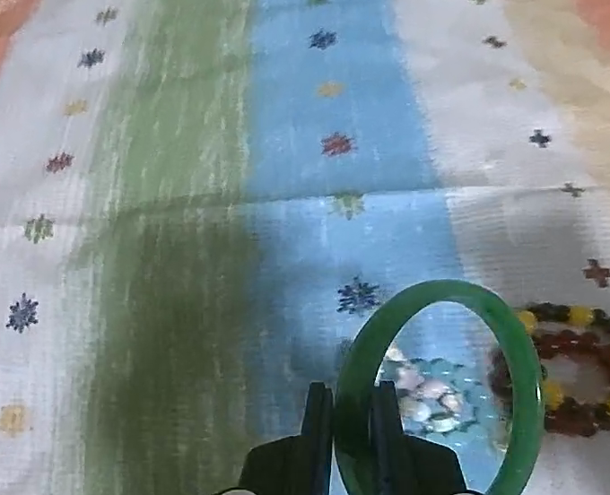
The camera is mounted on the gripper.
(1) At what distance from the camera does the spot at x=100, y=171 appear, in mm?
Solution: 340 mm.
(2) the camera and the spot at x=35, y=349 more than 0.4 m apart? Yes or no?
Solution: No.
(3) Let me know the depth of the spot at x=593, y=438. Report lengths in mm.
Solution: 240 mm.
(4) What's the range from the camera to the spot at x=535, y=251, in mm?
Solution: 299 mm.
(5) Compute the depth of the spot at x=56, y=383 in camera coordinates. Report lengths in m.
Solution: 0.259 m.
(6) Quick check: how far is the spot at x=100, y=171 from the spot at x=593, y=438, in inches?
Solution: 13.0 in.
